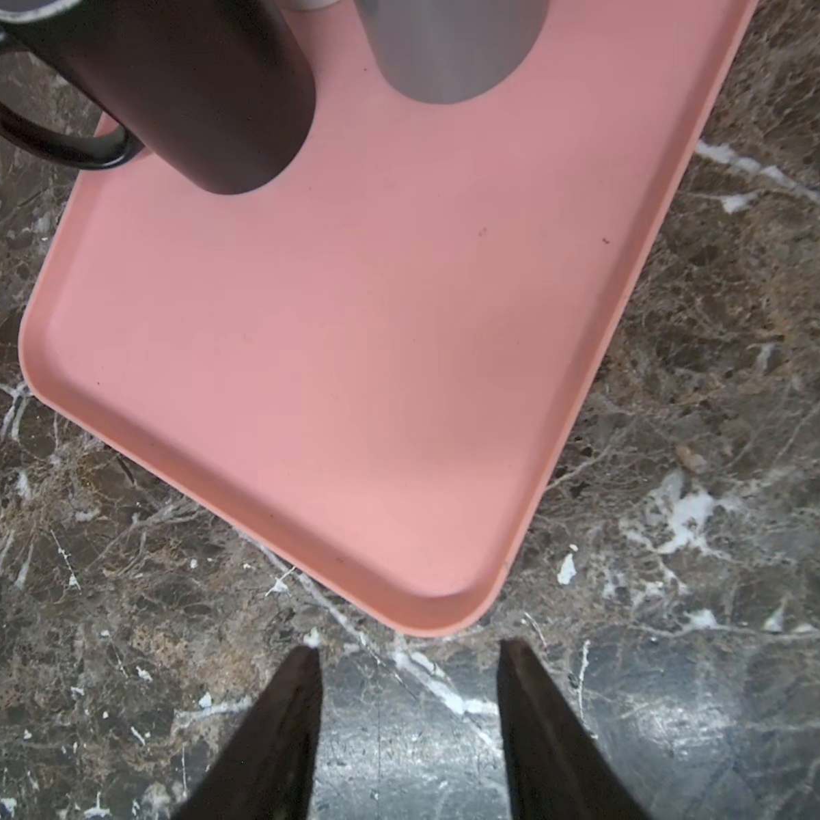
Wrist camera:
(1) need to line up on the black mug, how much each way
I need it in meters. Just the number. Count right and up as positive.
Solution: (-0.078, 0.115)
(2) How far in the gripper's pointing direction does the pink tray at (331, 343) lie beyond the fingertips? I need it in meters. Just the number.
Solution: 0.137
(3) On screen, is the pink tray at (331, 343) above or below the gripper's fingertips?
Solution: above
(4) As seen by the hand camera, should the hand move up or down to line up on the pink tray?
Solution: up
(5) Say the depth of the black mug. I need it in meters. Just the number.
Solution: 0.170
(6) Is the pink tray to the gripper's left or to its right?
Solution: left
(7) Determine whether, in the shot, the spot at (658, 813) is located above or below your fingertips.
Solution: below
